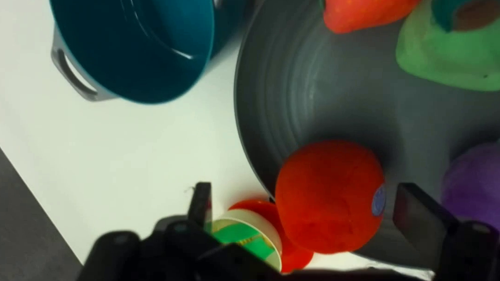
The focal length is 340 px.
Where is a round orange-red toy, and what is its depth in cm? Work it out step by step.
Location: (330, 184)
Edges: (330, 140), (330, 253)
Size in pixels = 253 − 140 = 113 px
True size ≈ 7.4 cm
Depth = focal length × true size / size in pixels = 340 × 7.4 / 113 = 22.3 cm
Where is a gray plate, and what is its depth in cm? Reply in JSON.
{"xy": [324, 87], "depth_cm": 25.1}
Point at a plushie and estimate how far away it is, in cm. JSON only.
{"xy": [486, 181], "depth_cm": 19.6}
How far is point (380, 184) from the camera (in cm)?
22.3
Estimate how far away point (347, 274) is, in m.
0.10
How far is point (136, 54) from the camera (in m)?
0.26
